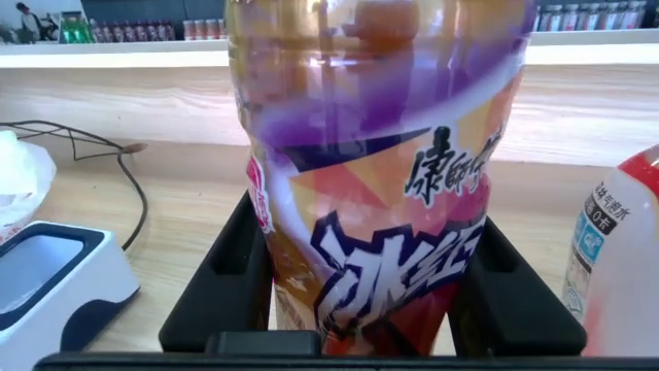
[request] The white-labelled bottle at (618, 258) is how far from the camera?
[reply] approximately 11.9 cm
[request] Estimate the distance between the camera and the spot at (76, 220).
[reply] approximately 41.6 cm
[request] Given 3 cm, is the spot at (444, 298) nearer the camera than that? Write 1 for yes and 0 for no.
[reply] 0
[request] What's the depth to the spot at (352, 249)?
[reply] approximately 7.1 cm
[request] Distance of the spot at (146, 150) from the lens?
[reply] approximately 59.7 cm
